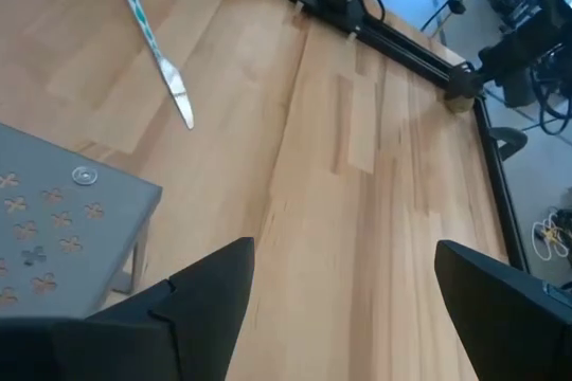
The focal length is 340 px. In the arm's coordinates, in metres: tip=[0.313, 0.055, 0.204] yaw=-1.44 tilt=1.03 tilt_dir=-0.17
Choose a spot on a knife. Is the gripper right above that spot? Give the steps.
Knife: at (167, 69)
Spot straight below the gripper: (207, 355)
Gap right in the picture: about -0.103 m
Gap up in the picture: about 0.294 m
Picture right, in the arm's axes = (cos(yaw), sin(yaw)) = (cos(-1.44), sin(-1.44)) = (0.130, -0.991)
Picture up, in the arm's axes = (-sin(yaw), cos(yaw)) = (0.991, 0.130)
Move = gap right * picture right + gap up * picture up = -0.103 * (0.130, -0.991) + 0.294 * (0.991, 0.130) = (0.278, 0.140) m
New position = tip + move = (0.313, 0.055) + (0.278, 0.140) = (0.591, 0.195) m
Distance to move = sqrt(0.278^2 + 0.140^2) = 0.311 m
Lined up (within 0.02 m)? 0.311 >= 0.02, so no
